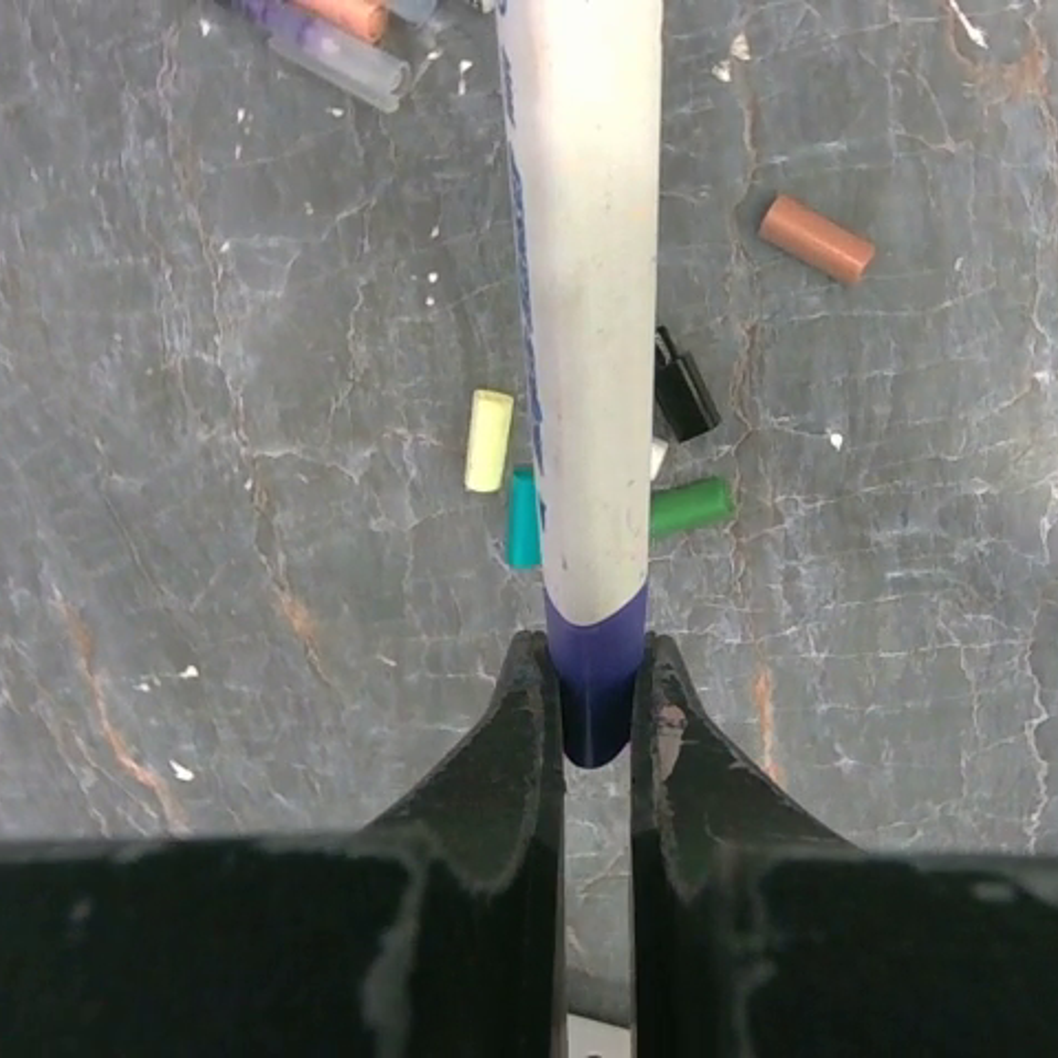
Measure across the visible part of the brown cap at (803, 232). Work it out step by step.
True span ~ 3.0 cm
Opposite edges: (768, 213), (864, 266)
Apparent span = sqrt((864 - 768)**2 + (266 - 213)**2) = 110 px
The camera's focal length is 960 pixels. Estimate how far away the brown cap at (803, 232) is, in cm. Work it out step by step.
Distance = focal length * true span / apparent span = 960 * 3.0 / 110 = 26.2 cm
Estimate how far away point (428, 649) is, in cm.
33.7
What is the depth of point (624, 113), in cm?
7.1
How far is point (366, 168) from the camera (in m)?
0.288
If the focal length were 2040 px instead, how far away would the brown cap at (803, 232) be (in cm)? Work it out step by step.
Distance = focal length * true span / apparent span = 2040 * 3.0 / 110 = 55.6 cm
